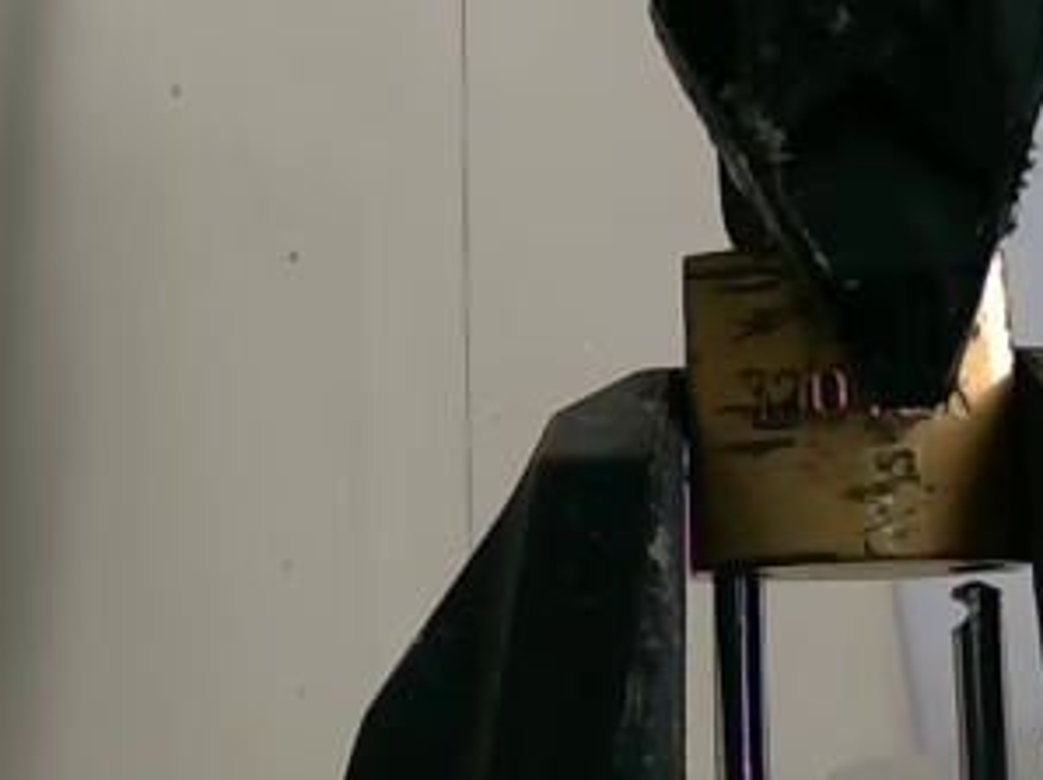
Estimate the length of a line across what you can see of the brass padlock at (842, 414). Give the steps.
Real size ≈ 2.1 cm
Opposite edges: (694, 414), (1006, 414)
Size in pixels = 1006 − 694 = 312 px
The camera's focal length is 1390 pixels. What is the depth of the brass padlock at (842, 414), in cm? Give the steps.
Distance from the camera = focal length × real size / size in pixels = 1390 × 2.1 / 312 = 9.4 cm
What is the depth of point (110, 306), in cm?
25.9
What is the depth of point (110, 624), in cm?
23.6
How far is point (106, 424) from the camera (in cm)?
25.0
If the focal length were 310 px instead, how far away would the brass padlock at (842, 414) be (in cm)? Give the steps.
Distance from the camera = focal length × real size / size in pixels = 310 × 2.1 / 312 = 2.1 cm
